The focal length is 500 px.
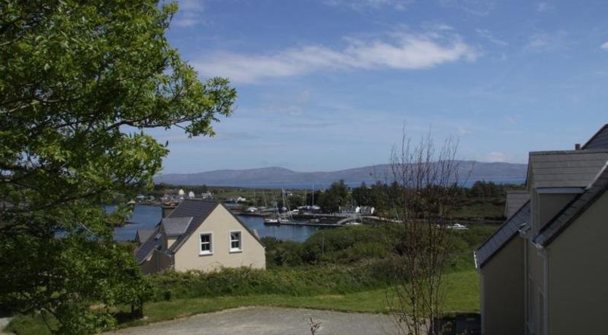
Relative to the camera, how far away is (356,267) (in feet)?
78.0

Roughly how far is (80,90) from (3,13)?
0.93 metres

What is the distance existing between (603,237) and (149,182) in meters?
6.88

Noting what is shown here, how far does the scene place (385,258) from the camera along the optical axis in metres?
23.7

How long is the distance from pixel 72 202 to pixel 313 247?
35.6 metres

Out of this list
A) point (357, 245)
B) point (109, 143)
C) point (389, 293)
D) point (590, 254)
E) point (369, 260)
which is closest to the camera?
point (109, 143)

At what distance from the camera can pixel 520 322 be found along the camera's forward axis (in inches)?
481

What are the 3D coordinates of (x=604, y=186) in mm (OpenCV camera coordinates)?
(4668, 300, 7750)

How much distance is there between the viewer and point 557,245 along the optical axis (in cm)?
805

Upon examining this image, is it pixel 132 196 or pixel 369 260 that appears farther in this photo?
pixel 369 260

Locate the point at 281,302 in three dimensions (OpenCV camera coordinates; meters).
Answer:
(-0.86, 5.23, 19.31)

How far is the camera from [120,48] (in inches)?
189

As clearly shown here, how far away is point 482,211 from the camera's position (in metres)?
52.6

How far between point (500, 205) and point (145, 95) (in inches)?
1879

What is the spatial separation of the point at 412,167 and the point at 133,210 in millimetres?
4434

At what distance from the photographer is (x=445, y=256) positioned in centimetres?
836

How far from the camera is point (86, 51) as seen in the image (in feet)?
14.7

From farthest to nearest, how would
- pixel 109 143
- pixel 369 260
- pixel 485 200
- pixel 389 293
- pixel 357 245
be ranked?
pixel 485 200, pixel 357 245, pixel 369 260, pixel 389 293, pixel 109 143

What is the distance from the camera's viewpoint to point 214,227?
30703mm

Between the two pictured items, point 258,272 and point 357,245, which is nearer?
point 258,272

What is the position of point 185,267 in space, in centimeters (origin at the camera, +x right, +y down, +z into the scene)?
(-697, 589, 2936)

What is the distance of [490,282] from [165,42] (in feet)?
33.2
